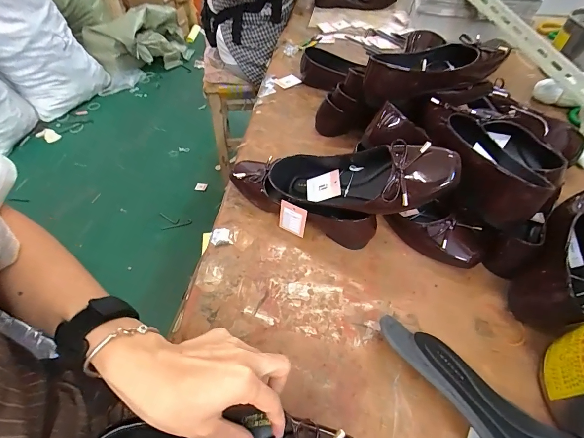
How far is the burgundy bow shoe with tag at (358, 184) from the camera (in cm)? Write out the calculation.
Endpoints: (272, 193), (461, 167)
Actual size: about 24.2 cm
Size in pixels = sqrt((461 - 272)^2 + (193 - 167)^2) = 191 px
Focal length: about 320 px
Distance = focal length * actual size / size in pixels = 320 * 24.2 / 191 = 40.5 cm
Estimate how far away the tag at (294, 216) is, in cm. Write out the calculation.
Endpoints: (281, 200), (302, 238)
Actual size: about 6.0 cm
Size in pixels = sqrt((302 - 281)^2 + (238 - 200)^2) = 43 px
Distance = focal length * actual size / size in pixels = 320 * 6.0 / 43 = 44.7 cm
